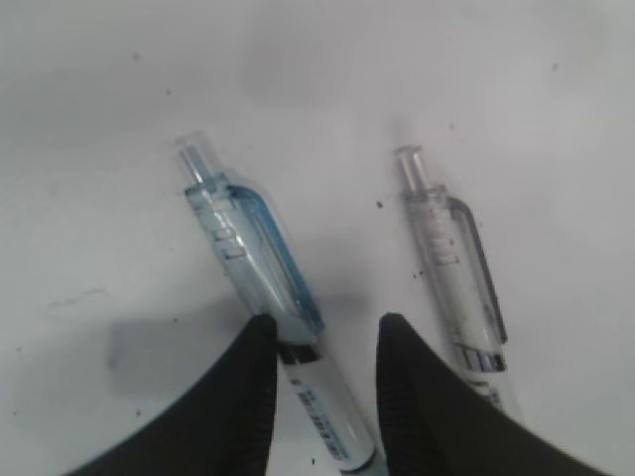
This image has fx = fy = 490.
1. For this image, determine the depth of the spot at pixel [79, 398]. A rough figure will do.
12 cm
2. How far is it from the spot at pixel [601, 85] over to the spot at pixel [279, 122]? A rough figure will do.
8 cm
3. At what distance from the camera does the spot at pixel [75, 438] appear? A rough figure will do.
12 cm
4. From where this photo was taken, how far away is the spot at pixel [97, 433]? A rough figure will do.
13 cm
